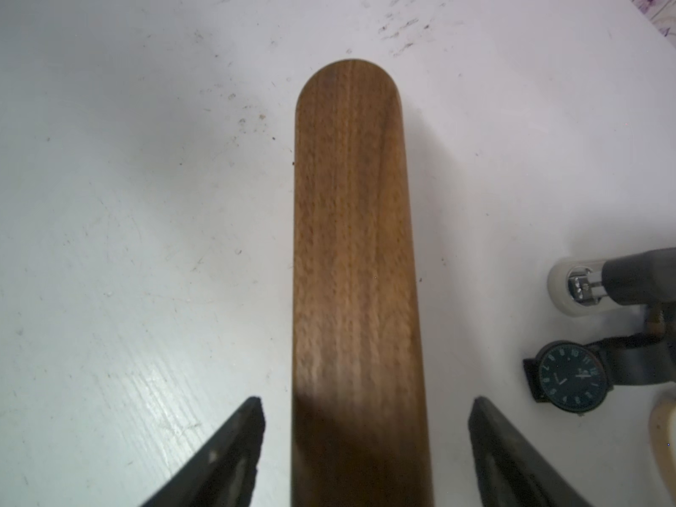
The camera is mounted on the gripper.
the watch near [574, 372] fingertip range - 16.2 cm
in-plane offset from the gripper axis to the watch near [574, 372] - right 13.5 cm / down 5.8 cm
